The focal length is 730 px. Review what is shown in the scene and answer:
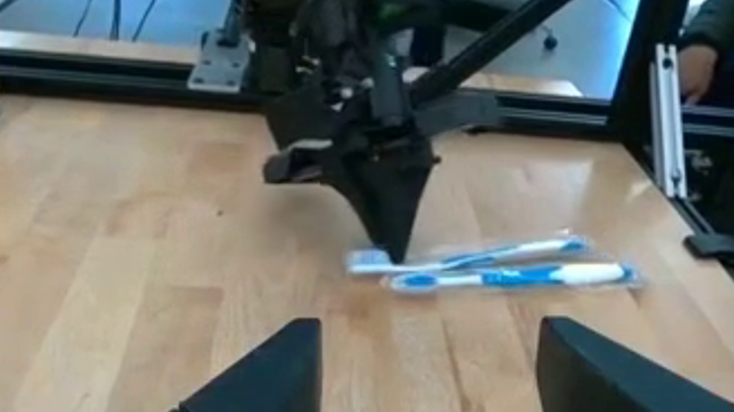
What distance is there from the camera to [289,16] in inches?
25.29

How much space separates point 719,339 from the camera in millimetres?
474

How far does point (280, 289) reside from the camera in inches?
18.47

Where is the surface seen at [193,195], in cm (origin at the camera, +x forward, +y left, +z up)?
(56.0, 13.4, 0.8)

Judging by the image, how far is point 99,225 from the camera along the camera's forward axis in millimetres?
511

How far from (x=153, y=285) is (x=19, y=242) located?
0.103 m

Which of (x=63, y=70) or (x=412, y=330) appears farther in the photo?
(x=63, y=70)

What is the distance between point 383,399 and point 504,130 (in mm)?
406

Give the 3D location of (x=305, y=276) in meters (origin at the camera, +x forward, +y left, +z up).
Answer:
(0.485, 0.041, -0.047)

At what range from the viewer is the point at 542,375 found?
0.106 meters

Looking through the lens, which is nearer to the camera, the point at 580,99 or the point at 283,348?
the point at 283,348

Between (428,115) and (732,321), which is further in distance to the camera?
(732,321)

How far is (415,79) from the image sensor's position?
80.0 centimetres

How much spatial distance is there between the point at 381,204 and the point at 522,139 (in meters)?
0.289

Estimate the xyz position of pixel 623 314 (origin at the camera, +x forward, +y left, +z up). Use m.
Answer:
(0.485, -0.171, -0.073)

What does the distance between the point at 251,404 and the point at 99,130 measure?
0.611 metres

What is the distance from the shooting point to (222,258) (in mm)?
492

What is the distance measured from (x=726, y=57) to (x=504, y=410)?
1217 mm

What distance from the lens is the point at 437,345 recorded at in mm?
437

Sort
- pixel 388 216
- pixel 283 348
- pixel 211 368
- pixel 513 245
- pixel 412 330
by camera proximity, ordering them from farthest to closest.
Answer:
1. pixel 513 245
2. pixel 388 216
3. pixel 412 330
4. pixel 211 368
5. pixel 283 348

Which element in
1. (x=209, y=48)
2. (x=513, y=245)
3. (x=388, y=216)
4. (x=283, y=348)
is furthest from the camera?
(x=209, y=48)

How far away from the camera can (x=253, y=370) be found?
85mm

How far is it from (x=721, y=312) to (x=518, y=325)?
0.153m
